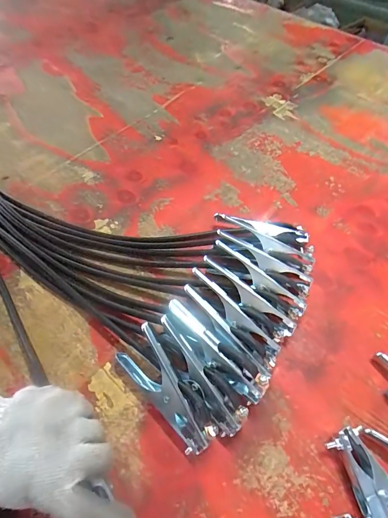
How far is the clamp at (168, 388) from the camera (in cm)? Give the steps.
Edges: (142, 327), (208, 443)
True size ≈ 14.5 cm
Size in pixels = √((208 - 142)² + (443 - 327)²) = 133 px
Focal length ≈ 320 px
Distance from the camera = focal length · true size / size in pixels = 320 · 14.5 / 133 = 34.9 cm
